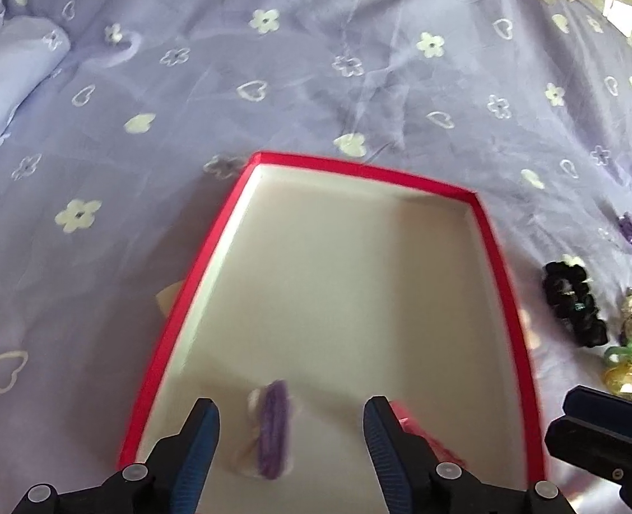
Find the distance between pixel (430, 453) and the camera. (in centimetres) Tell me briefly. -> The camera is separated from pixel (430, 453) by 7.9cm.
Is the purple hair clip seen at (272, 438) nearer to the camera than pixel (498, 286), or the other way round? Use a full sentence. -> Between pixel (498, 286) and the purple hair clip seen at (272, 438), the one more in the foreground is the purple hair clip seen at (272, 438).
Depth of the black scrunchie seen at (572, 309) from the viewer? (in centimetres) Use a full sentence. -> From where the picture was taken, the black scrunchie seen at (572, 309) is about 23.4cm away.
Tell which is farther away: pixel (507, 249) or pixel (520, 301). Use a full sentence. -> Seen from the camera, of pixel (507, 249) and pixel (520, 301) the further one is pixel (507, 249).
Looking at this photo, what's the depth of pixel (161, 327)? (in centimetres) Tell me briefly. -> Pixel (161, 327) appears at a camera distance of 19.7cm.
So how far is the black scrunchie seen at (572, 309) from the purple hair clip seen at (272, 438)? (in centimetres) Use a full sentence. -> Taking depth into account, the black scrunchie seen at (572, 309) and the purple hair clip seen at (272, 438) are 26.0cm apart.
